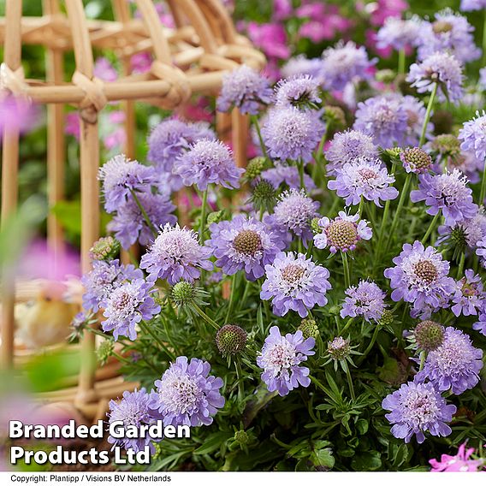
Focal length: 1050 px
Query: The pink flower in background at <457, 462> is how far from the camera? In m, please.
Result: Depth: 0.574 m.
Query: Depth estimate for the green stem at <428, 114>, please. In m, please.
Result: Around 0.730 m.
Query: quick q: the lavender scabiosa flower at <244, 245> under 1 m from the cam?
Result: Yes
